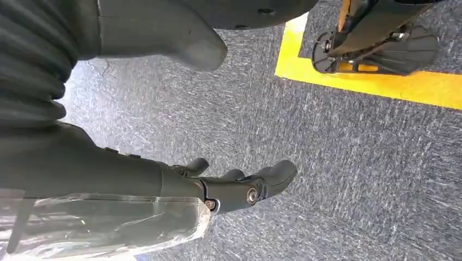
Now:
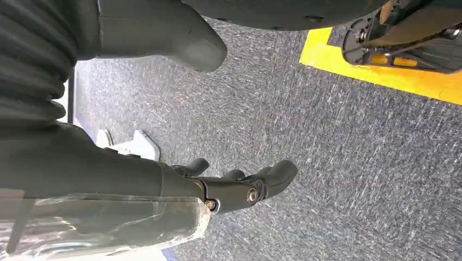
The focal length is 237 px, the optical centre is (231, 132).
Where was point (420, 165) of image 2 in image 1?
[393, 161]
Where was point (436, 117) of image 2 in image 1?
[400, 115]
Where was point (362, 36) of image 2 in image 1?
[327, 46]
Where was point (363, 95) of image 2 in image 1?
[335, 101]
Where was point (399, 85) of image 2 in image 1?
[366, 89]
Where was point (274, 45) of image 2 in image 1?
[250, 61]
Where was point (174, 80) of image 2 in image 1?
[156, 100]
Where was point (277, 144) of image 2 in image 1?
[260, 154]
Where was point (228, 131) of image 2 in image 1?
[212, 146]
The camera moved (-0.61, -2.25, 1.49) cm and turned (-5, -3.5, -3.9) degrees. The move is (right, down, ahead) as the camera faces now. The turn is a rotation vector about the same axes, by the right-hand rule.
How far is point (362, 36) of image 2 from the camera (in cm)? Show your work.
Match in image 1: (327, 46)
Lens distortion: small
Without the rotation = (327, 46) rotated by (5, 3.5, 3.9) degrees = (355, 27)
Shift in y = 27 - 36 = -9 px, too small to triangulate
Depth ~ 45.0 cm
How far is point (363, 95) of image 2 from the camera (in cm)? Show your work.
Match in image 1: (335, 101)
Lens distortion: small
Without the rotation = (335, 101) rotated by (5, 3.5, 3.9) degrees = (357, 86)
Shift in y = 86 - 95 = -9 px, too small to triangulate
Depth ~ 51.9 cm
